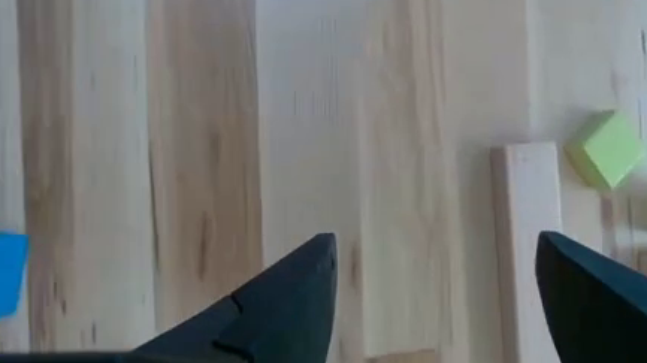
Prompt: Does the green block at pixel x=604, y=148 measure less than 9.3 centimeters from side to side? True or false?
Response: true

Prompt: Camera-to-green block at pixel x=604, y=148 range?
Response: approx. 24.7 centimeters

